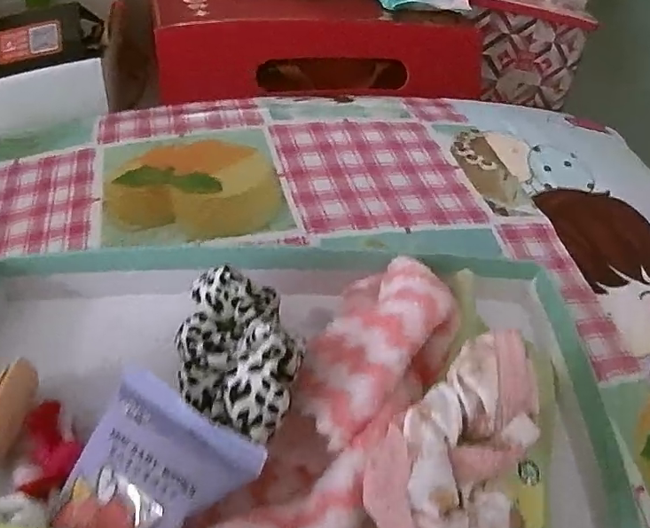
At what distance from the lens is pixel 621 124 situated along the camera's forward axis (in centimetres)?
97.1

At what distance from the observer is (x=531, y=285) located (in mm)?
279

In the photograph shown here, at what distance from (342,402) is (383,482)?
33mm

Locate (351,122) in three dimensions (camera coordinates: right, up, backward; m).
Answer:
(0.021, 0.107, -0.403)

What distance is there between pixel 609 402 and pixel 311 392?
0.164 metres

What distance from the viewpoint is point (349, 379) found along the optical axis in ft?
0.629

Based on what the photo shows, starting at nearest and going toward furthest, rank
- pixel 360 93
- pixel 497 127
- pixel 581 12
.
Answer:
1. pixel 497 127
2. pixel 360 93
3. pixel 581 12

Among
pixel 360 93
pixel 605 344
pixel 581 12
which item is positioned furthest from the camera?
pixel 581 12

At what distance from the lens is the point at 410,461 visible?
166mm

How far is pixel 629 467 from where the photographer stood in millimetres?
222

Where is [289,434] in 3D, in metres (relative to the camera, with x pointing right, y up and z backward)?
(-0.013, -0.065, -0.200)

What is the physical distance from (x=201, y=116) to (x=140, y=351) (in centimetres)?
21.6

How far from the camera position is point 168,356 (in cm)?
23.9

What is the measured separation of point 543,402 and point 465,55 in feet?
1.351

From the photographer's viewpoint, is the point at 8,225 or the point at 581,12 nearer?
the point at 8,225

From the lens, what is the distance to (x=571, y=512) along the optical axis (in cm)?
20.2

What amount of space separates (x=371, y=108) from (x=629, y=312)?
24.7 centimetres

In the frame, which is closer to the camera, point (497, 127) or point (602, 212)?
point (602, 212)

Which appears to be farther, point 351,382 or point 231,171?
point 231,171

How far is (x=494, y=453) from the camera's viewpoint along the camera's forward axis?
0.163 m

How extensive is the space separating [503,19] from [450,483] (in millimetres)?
573

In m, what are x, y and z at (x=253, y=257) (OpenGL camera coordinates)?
(-0.034, 0.003, -0.260)

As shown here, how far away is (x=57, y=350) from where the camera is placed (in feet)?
0.769
